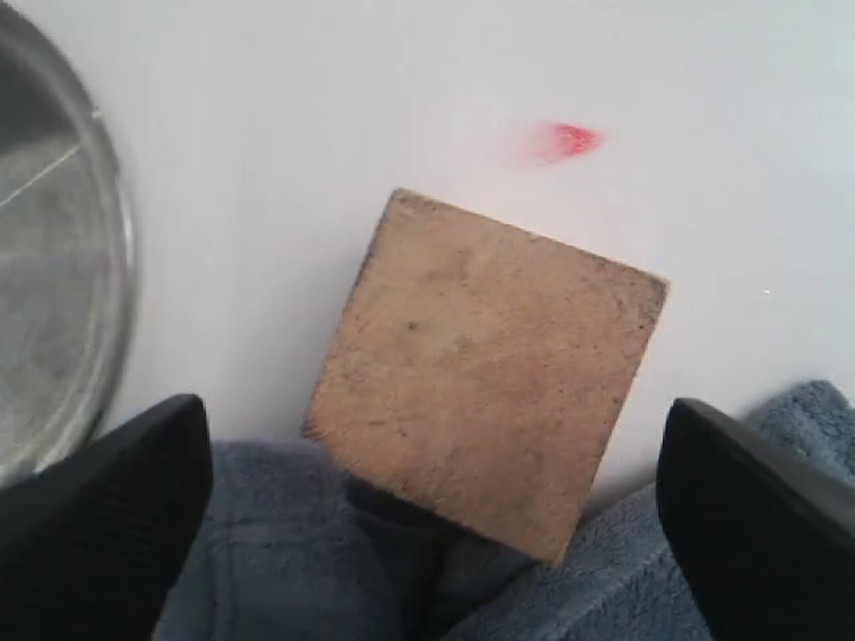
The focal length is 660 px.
is the gripper right of the towel @ [303, 553]
[a] Yes [b] No
a
How should the TCP move vertically in its camera image, up or down, to point straight at the towel @ [303, 553]?
[a] down [b] up
a
How far does the towel @ [303, 553] lie from the point of view of this shot?
[a] 10 cm [b] 17 cm
b
